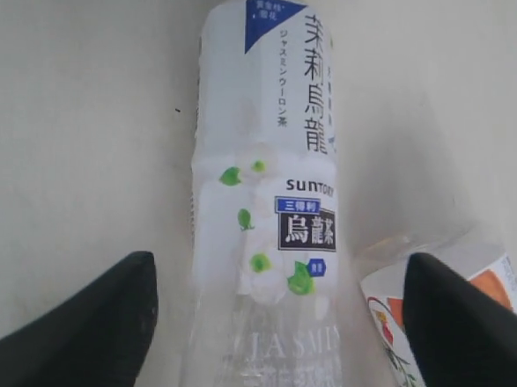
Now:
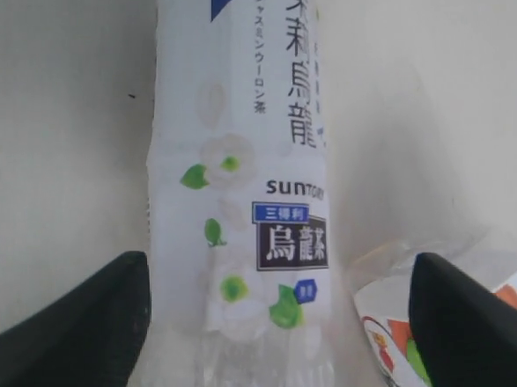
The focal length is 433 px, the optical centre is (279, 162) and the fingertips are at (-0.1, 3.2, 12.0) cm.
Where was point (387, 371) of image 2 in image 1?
[388, 344]
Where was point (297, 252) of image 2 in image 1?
[309, 237]
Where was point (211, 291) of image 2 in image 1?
[243, 264]
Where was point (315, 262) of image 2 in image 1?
[325, 245]
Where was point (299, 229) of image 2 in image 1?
[312, 218]
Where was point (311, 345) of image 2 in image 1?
[320, 309]
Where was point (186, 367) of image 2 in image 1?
[223, 320]
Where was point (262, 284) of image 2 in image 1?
[282, 260]
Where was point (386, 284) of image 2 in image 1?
[387, 270]
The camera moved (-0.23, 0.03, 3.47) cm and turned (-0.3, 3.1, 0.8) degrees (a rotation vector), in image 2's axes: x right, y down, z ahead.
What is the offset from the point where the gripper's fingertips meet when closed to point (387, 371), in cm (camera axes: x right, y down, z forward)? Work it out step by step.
In image 1: (388, 344)
Lens distortion: small
Without the rotation = (388, 344) rotated by (0.3, -3.1, -0.8) degrees = (366, 338)
Disparity in y = 338 - 371 = -33 px
Pixels from centre = 338 - 162 = 176 px
Depth = (focal length * move down - pixels from centre * move ahead) / disparity = (433 * 0.03 - 176 * 3.47) / (-33) = (12.99 - 610.72) / (-33) = -597.73 / (-33) = 18.1 cm
Right of the camera = (x - centre x) * depth / focal length = (387 - 279) * 18.1 / 433 = 4.5 cm
Down from the camera = (y - centre y) * depth / focal length = (371 - 162) * 18.1 / 433 = 8.7 cm
Offset = (right, down, depth) - fingertips = (4.5, 8.7, 18.1) - (-0.1, 3.2, 12.0) = (4.6, 5.5, 6.1) cm
Would closing now pinch that exact spot? no
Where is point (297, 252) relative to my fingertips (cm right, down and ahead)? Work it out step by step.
In image 1: (309, 237)
Lens distortion: small
Without the rotation = (309, 237) rotated by (0.3, -3.1, -0.8) degrees = (287, 234)
Disparity in y = 234 - 252 = -18 px
Pixels from centre = 234 - 162 = 72 px
Depth = (focal length * move down - pixels from centre * move ahead) / disparity = (433 * 0.03 - 72 * 3.47) / (-18) = (12.99 - 249.84) / (-18) = -236.85 / (-18) = 13.2 cm
Right of the camera = (x - centre x) * depth / focal length = (297 - 279) * 13.2 / 433 = 0.5 cm
Down from the camera = (y - centre y) * depth / focal length = (252 - 162) * 13.2 / 433 = 2.7 cm
Offset = (right, down, depth) - fingertips = (0.5, 2.7, 13.2) - (-0.1, 3.2, 12.0) = (0.6, -0.5, 1.2) cm
Would closing now pinch that exact spot? maybe
